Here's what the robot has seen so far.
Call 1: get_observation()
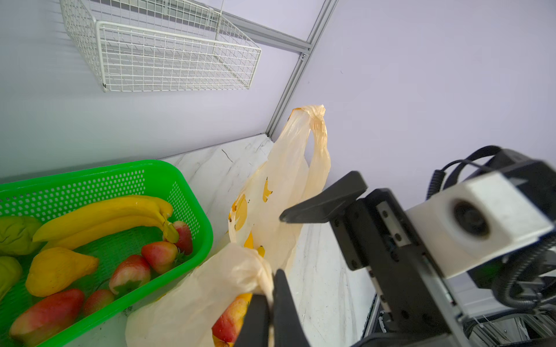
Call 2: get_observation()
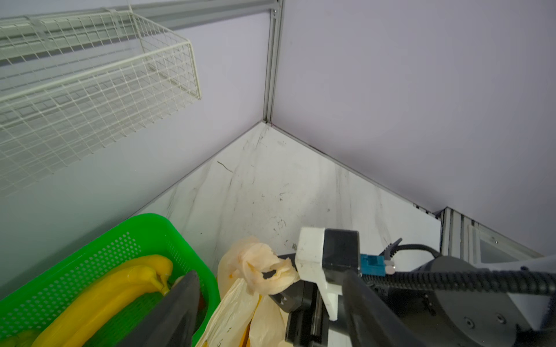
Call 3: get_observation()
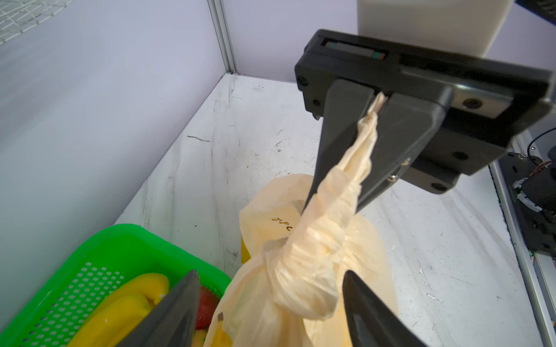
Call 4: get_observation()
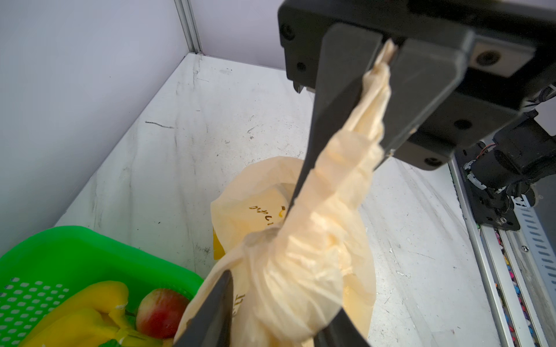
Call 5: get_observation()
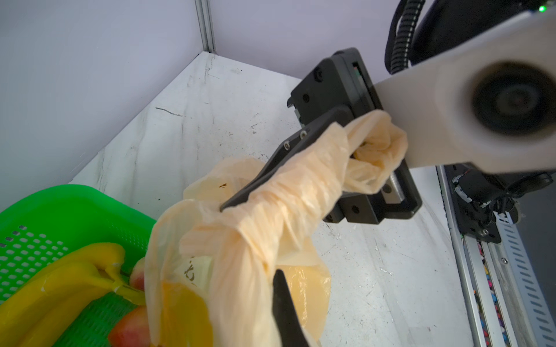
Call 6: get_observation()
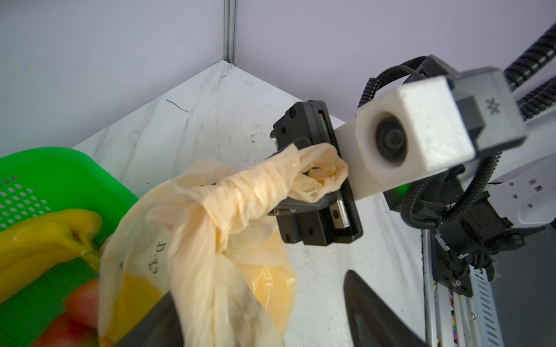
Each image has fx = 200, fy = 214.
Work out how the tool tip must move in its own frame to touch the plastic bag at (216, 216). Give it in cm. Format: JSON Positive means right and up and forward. {"right_cm": -2.2, "up_cm": 3.7, "forward_cm": 0.1}
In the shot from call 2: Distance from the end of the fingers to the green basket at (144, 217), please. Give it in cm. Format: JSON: {"value_cm": 41.5}
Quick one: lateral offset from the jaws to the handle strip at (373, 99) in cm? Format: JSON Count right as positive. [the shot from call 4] {"right_cm": 3.2}
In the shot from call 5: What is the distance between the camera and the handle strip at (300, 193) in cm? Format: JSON {"value_cm": 7.2}
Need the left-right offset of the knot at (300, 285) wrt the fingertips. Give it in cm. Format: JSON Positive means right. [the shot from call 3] {"right_cm": 1.1}
